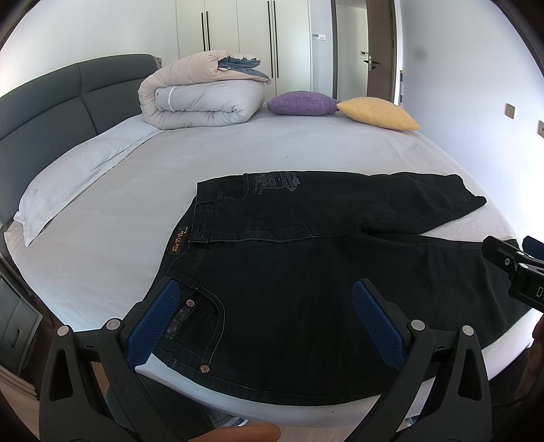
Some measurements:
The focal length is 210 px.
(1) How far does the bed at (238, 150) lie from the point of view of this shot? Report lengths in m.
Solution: That's 0.698 metres.
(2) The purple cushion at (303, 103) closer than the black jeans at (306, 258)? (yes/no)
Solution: no
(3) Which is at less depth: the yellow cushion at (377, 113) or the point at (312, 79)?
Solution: The yellow cushion at (377, 113), it seems.
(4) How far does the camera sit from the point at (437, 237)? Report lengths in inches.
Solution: 12.5 inches or so.
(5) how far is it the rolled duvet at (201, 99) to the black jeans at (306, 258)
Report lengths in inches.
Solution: Estimated: 39.1 inches.
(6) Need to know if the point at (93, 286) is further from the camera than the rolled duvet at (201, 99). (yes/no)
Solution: no
